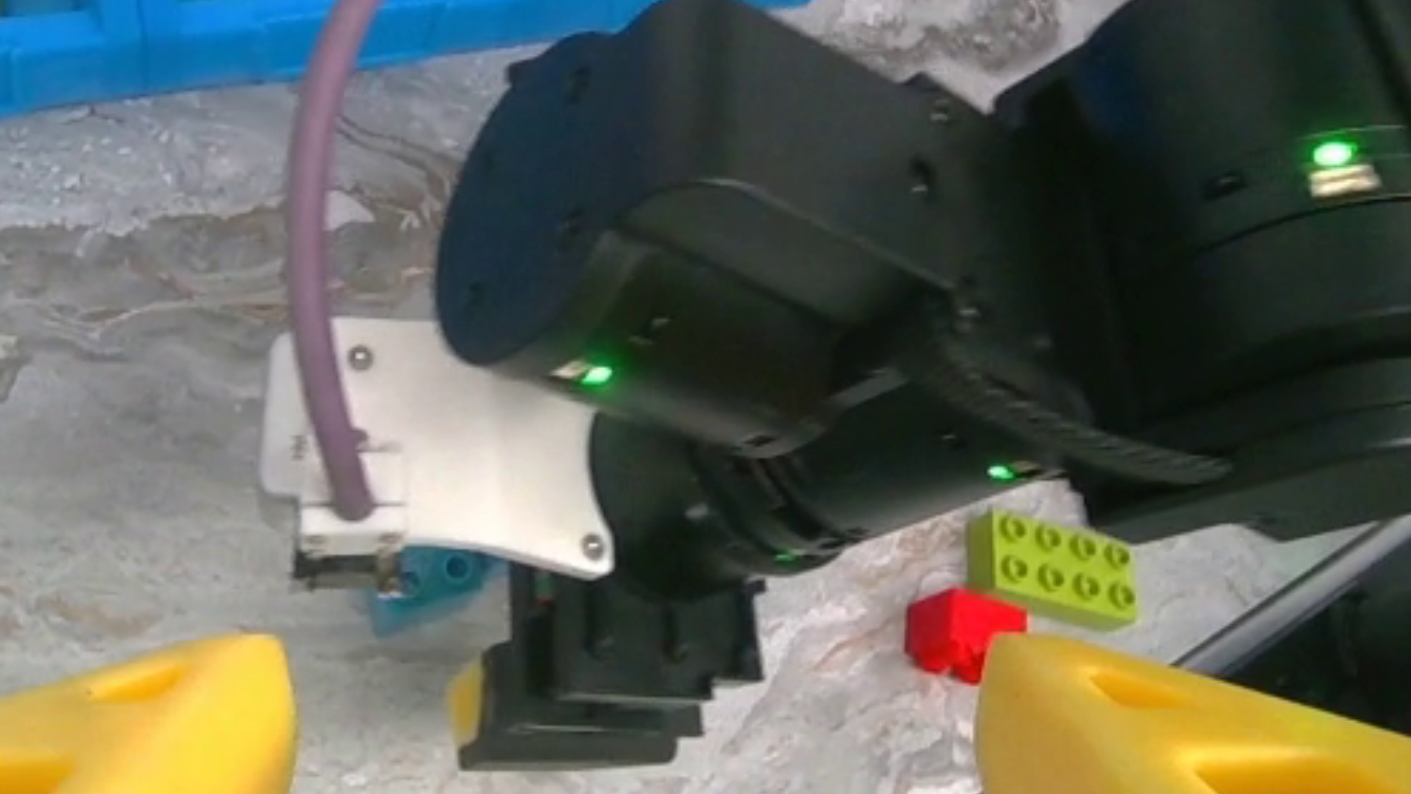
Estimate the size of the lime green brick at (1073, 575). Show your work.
Real span ≈ 6.6 cm
Edges: (968, 553), (1133, 588)
Apparent span = sqrt((1133 - 968)^2 + (588 - 553)^2) = 169 px
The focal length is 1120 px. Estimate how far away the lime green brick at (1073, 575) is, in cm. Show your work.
Distance = focal length * real span / apparent span = 1120 * 6.6 / 169 = 43.7 cm
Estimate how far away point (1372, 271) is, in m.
0.144
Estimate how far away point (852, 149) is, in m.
0.166
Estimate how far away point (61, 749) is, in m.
0.070
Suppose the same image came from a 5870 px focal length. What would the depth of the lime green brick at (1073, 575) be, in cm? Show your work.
Distance = focal length * real span / apparent span = 5870 * 6.6 / 169 = 229.2 cm
